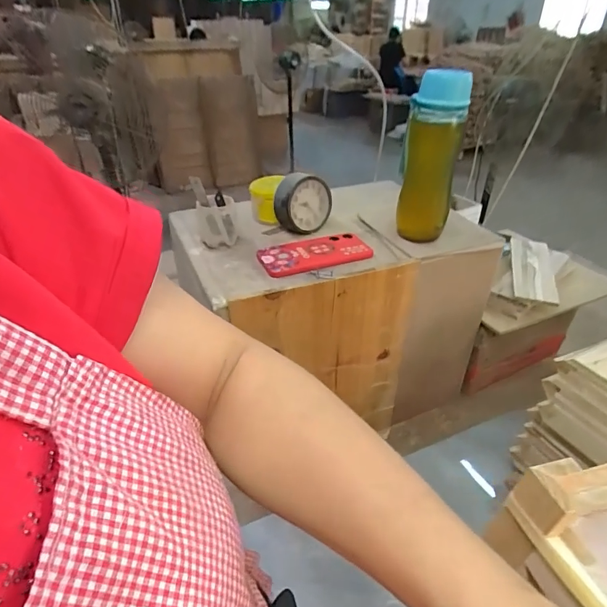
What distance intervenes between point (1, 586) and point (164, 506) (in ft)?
0.191

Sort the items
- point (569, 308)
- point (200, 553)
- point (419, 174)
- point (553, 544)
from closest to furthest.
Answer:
point (200, 553)
point (553, 544)
point (419, 174)
point (569, 308)

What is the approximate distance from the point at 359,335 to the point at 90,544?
0.511 meters

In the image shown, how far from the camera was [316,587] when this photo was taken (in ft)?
1.864

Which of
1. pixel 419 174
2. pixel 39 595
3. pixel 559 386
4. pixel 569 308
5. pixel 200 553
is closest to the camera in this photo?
pixel 39 595

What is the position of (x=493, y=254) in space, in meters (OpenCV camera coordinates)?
(0.306, -0.079, 0.667)

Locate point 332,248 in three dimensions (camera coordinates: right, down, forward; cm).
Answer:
(4.3, -8.3, 62.6)

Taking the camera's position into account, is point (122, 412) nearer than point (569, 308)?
Yes

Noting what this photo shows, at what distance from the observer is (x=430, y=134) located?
57.7 cm

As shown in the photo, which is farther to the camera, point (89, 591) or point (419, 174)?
point (419, 174)

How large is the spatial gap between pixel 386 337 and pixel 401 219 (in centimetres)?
19.6

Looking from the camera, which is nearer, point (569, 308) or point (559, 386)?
point (559, 386)

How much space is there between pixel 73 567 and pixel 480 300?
27.76 inches

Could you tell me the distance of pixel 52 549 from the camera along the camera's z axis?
131 millimetres

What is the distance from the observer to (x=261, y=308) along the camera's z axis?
52.9 cm

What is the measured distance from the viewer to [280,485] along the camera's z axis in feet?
0.734

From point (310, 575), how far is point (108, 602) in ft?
1.733

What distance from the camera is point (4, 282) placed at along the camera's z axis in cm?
16.0

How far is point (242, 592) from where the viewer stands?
190mm

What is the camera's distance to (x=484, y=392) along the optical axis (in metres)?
0.881

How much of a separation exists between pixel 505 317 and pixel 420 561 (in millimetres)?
694

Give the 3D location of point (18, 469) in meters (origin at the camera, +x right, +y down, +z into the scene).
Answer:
(-0.096, 0.056, 0.140)

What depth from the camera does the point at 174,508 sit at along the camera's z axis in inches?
6.89
